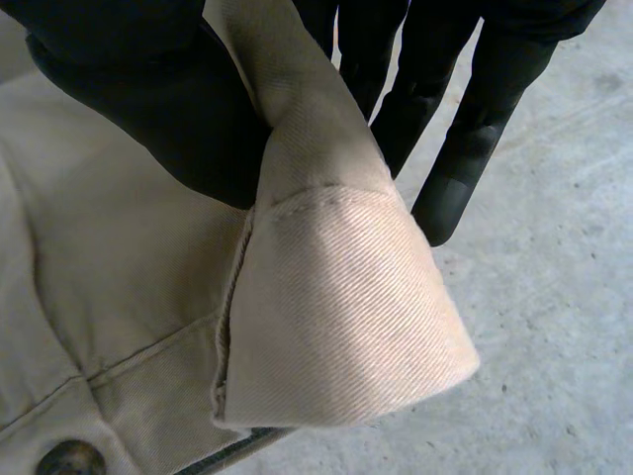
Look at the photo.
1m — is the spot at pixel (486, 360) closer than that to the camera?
yes
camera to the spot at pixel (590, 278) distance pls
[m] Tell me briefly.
Approximately 0.655m.
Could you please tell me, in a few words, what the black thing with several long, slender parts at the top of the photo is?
A robotic hand's fingers
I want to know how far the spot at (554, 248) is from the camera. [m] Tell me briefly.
Looks like 0.677m.
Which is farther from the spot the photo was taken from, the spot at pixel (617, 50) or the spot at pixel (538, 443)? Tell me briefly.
I think the spot at pixel (617, 50).
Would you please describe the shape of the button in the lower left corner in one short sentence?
The button is round.
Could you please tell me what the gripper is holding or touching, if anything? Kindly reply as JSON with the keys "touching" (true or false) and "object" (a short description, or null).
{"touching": true, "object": "beige fabric"}
